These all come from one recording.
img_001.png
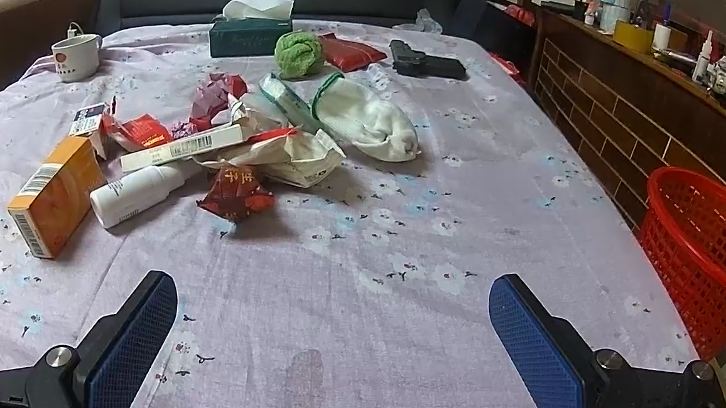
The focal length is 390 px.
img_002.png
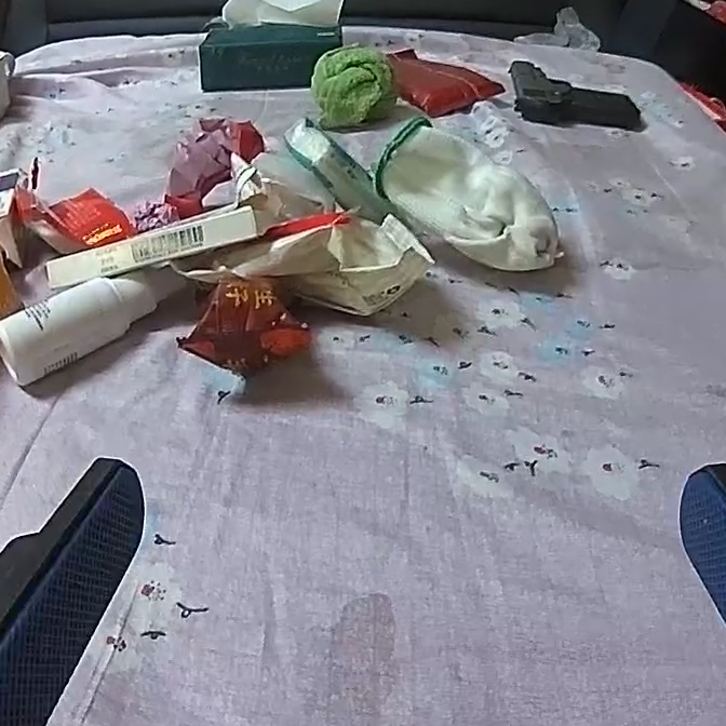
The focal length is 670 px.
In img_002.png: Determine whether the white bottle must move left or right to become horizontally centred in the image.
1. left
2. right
2. right
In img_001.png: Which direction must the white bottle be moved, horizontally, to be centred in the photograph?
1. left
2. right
2. right
